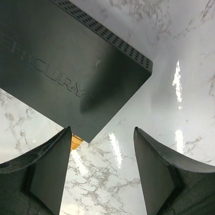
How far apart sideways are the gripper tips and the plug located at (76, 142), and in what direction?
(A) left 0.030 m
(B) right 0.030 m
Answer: (A)
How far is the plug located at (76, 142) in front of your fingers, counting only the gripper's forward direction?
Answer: 0.020 m.
